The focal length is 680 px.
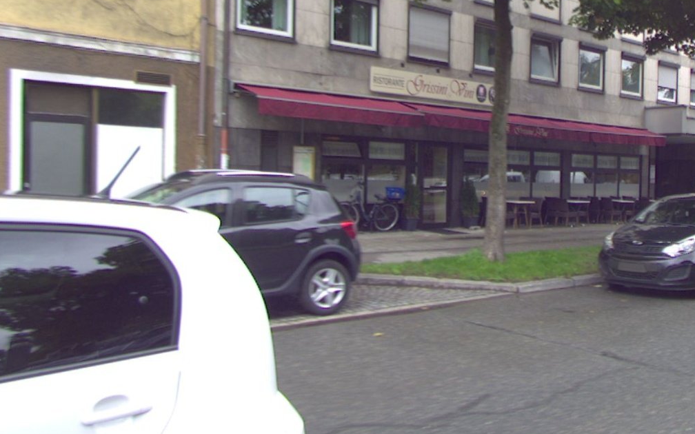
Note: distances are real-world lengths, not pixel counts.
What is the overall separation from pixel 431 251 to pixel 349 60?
5358 mm

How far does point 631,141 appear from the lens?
20729 millimetres

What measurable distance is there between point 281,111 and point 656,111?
1505 centimetres

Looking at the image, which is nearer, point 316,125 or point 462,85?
point 316,125

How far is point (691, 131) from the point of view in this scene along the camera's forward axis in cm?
2208

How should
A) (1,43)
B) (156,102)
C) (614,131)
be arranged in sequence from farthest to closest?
(614,131) → (156,102) → (1,43)

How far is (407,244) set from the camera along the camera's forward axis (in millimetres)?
13793

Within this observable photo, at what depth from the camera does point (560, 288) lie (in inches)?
398

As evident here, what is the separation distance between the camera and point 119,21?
13.2 meters

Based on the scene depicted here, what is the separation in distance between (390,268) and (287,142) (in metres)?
5.54

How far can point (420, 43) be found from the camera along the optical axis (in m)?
17.1

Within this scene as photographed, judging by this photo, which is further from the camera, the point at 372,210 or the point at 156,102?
the point at 372,210

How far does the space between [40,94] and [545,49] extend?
13.6m

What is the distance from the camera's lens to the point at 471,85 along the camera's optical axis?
59.1 ft

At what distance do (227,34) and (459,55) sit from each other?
21.5 feet

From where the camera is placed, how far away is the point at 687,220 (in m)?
9.43

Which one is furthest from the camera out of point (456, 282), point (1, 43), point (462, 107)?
point (462, 107)

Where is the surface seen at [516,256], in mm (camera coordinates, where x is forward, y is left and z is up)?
(11273, -2845, -650)

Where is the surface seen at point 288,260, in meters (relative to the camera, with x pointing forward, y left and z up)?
(7.82, 0.63, -0.47)

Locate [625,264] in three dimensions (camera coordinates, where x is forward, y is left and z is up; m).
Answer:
(9.36, -3.95, -0.66)

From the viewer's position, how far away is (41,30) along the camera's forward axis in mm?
12432

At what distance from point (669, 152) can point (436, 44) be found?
49.6 ft

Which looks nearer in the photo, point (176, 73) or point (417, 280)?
point (417, 280)
